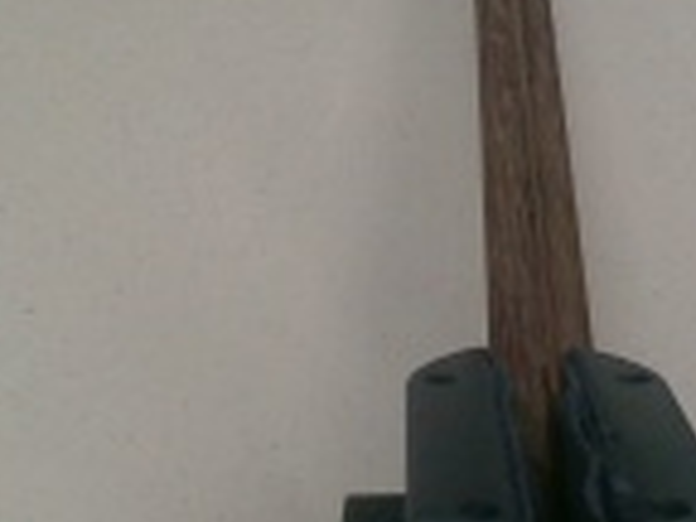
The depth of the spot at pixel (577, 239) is one hundred forty-four millimetres.
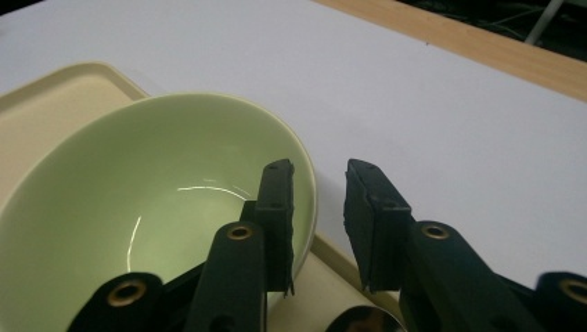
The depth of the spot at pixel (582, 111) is two hundred twenty-nine millimetres.
